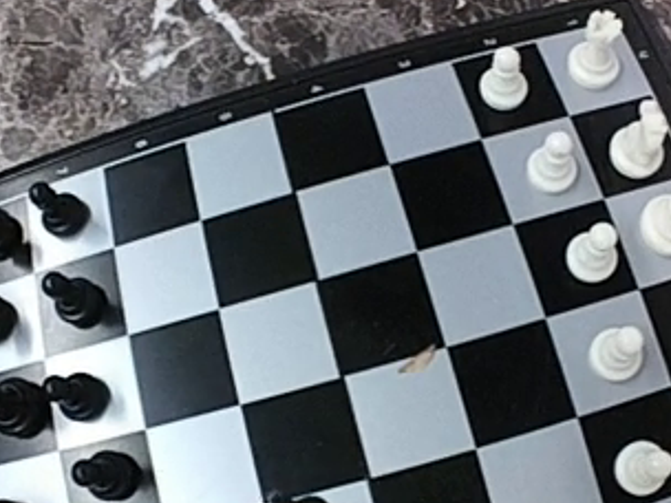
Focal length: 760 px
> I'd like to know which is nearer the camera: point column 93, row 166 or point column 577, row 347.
point column 577, row 347
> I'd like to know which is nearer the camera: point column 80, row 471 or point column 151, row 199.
point column 80, row 471
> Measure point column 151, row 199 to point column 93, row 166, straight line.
approx. 2.8 centimetres
